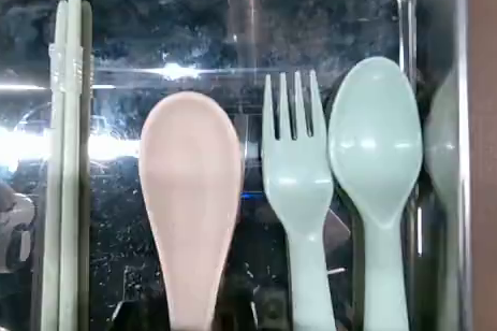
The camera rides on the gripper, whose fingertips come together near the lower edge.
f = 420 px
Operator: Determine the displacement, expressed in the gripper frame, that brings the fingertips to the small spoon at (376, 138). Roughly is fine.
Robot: right by 0.07m; up by 0.07m; back by 0.00m
